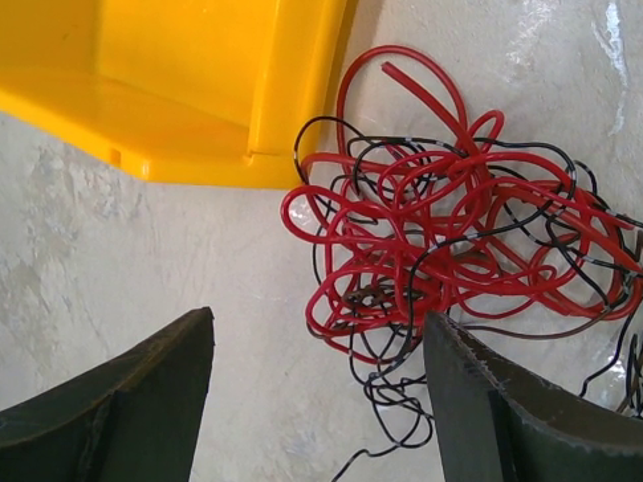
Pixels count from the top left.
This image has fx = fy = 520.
Q1. Is the gripper going to be short of the yellow bin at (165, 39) even after moving 10 inches in the direction it points? Write 1 for yes and 0 for no.
A1. 0

Q2. Does the yellow bin lie on the left-hand or right-hand side of the gripper? Reply in plain English.
A2. Left, no doubt.

